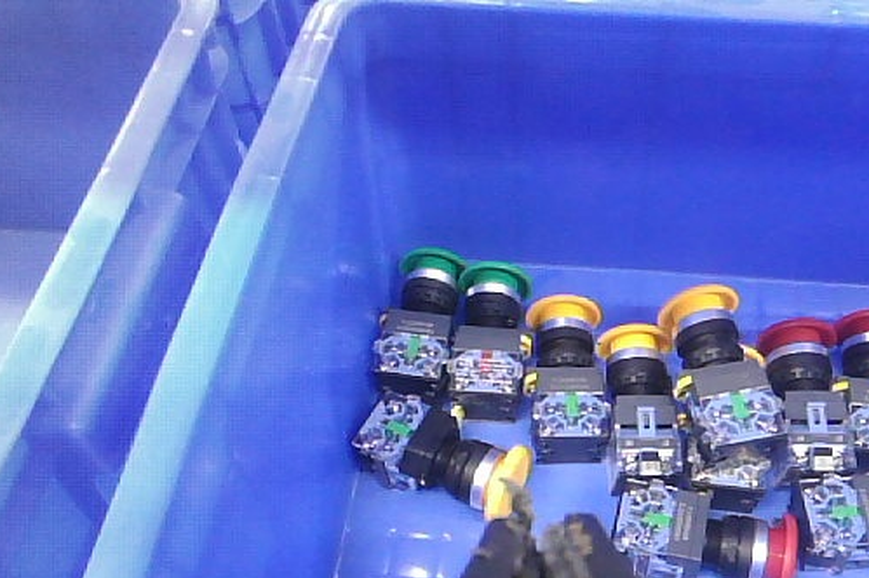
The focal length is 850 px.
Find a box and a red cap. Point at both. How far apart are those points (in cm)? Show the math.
Box: at (828, 164), depth ≈ 40.5 cm
Red cap: at (805, 329), depth ≈ 41.5 cm
Gap across the image ≈ 7.8 cm
Depth gap = 41.5 - 40.5 = 1.0 cm
Total distance = sqrt(gap across the image^2 + depth gap^2) = sqrt(7.8^2 + 1.0^2) = 7.9 cm
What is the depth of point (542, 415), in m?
0.400
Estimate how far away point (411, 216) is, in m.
0.444
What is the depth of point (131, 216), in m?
0.294
